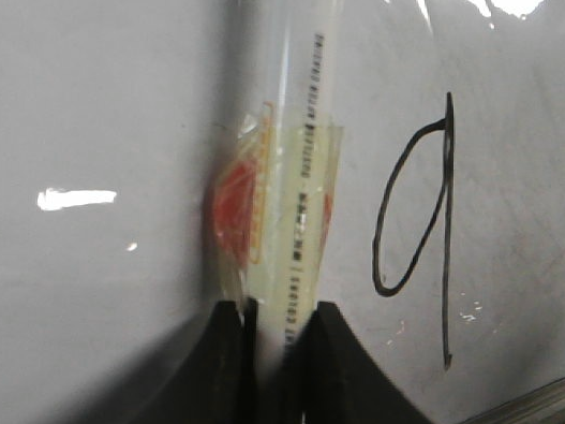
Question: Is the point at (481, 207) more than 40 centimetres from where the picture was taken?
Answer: no

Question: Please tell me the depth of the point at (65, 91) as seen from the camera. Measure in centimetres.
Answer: 11 centimetres

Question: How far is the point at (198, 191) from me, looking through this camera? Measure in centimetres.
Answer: 13 centimetres

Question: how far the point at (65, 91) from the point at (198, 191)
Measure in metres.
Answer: 0.04 metres

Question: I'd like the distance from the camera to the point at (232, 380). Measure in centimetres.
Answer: 8 centimetres

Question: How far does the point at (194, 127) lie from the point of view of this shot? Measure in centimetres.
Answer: 12 centimetres

